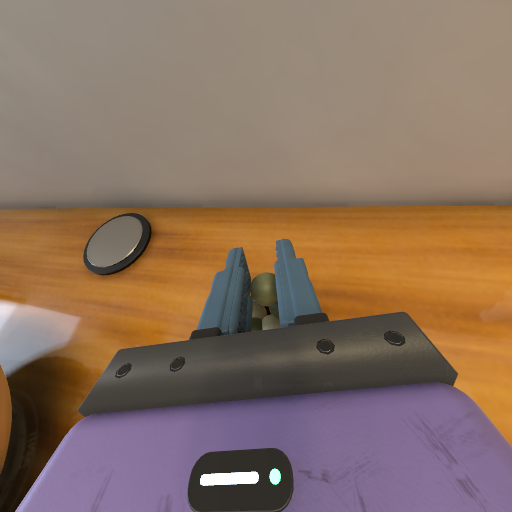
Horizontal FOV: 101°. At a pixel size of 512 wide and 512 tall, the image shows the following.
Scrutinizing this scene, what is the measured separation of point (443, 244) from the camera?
19.4 cm

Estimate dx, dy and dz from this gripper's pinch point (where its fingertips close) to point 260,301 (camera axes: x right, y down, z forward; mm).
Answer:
(-2, 27, -16)

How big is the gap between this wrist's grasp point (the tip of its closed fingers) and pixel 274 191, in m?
0.111

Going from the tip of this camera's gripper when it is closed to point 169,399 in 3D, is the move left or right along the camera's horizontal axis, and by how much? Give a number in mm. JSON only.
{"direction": "left", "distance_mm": 27}

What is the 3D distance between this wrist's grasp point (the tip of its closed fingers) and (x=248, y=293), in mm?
29

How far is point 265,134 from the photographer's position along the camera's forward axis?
177 millimetres

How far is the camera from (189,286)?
0.741 ft

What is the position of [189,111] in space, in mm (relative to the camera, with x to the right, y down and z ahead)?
(-54, -118, 171)

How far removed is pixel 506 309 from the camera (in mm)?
161

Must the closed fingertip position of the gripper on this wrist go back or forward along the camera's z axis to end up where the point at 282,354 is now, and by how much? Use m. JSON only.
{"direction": "back", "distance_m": 0.096}

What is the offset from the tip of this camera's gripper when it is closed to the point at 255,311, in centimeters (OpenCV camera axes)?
(-0.5, 3.8, 0.3)

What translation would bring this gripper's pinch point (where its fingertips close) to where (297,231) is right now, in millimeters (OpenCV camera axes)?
(41, -30, 79)

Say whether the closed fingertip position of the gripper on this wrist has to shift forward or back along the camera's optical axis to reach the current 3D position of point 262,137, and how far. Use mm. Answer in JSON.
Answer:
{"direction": "forward", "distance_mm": 27}

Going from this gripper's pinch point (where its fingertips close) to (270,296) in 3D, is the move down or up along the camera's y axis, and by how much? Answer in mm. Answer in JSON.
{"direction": "down", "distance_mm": 23}

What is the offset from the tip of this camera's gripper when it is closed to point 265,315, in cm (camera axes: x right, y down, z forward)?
(0.2, 4.3, 0.7)

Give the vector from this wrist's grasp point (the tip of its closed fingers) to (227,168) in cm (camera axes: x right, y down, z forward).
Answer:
(-3.4, -9.3, 6.2)

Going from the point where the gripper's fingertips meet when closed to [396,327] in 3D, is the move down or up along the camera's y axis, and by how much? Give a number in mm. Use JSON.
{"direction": "down", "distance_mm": 17}

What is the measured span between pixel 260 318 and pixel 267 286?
1.21 inches
